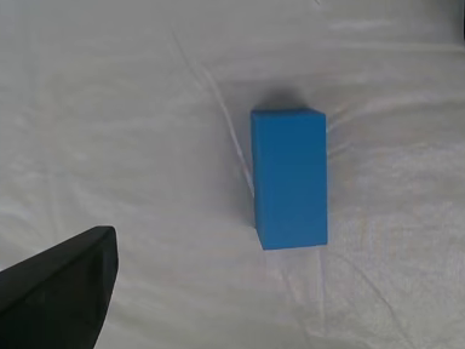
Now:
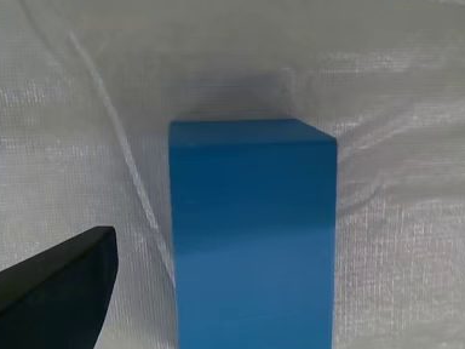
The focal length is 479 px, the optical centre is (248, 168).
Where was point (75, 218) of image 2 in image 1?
[205, 158]
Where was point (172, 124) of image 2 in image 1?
[251, 112]
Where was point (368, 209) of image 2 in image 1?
[347, 152]
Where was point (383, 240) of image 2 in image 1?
[356, 169]
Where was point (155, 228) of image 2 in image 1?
[243, 164]
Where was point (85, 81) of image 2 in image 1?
[211, 93]
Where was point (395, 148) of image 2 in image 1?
[359, 121]
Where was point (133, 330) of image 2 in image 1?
[231, 215]
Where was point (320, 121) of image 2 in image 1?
[321, 109]
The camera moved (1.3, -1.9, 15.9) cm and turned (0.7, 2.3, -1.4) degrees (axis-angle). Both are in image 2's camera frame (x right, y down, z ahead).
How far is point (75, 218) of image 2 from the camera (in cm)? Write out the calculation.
In image 1: (205, 158)
Lens distortion: small
Without the rotation = (205, 158) rotated by (-0.7, -2.3, 1.4) degrees = (186, 163)
Disparity in x = 186 - 75 = 111 px
Pixels from centre = 186 - 248 = -62 px
Depth = (focal length · move right - pixels from centre · move ahead) / disparity = (479 · 1.3 - (-62) · 15.9) / 111 = (622.7 - (-985.8)) / 111 = 1608.5 / 111 = 14.5 cm
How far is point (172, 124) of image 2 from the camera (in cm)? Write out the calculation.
In image 1: (251, 112)
Lens distortion: small
Without the rotation = (251, 112) rotated by (-0.7, -2.3, 1.4) degrees = (233, 118)
Disparity in x = 233 - 172 = 61 px
Pixels from centre = 233 - 248 = -15 px
Depth = (focal length · move right - pixels from centre · move ahead) / disparity = (479 · 1.3 - (-15) · 15.9) / 61 = (622.7 - (-238.5)) / 61 = 861.2 / 61 = 14.1 cm
